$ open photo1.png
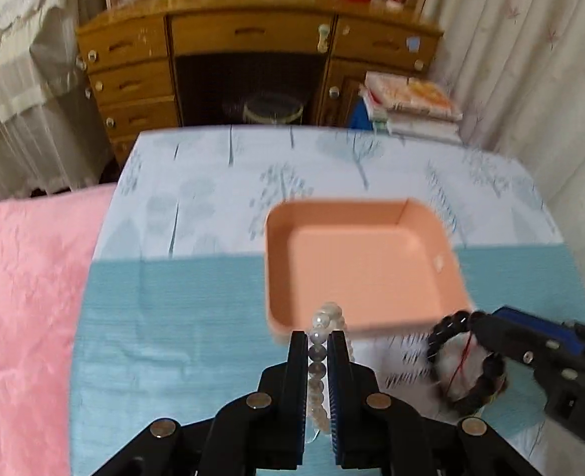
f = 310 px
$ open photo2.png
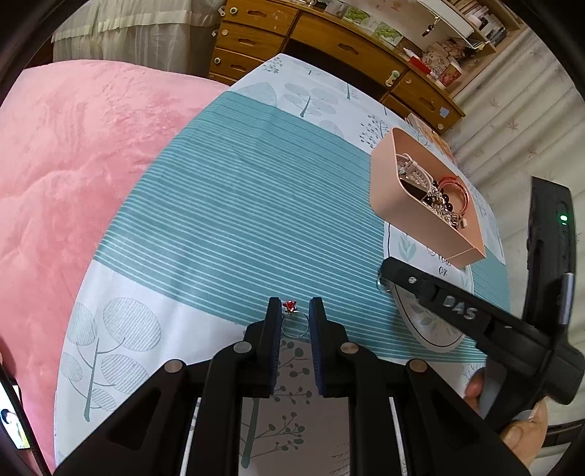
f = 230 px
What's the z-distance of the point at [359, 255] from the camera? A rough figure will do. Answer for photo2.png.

Approximately 19 centimetres.

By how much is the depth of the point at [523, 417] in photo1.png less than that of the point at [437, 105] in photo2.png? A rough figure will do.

48 centimetres.

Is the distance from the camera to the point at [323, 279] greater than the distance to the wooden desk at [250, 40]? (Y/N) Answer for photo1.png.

N.

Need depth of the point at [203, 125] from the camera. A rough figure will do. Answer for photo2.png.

Approximately 18 centimetres.

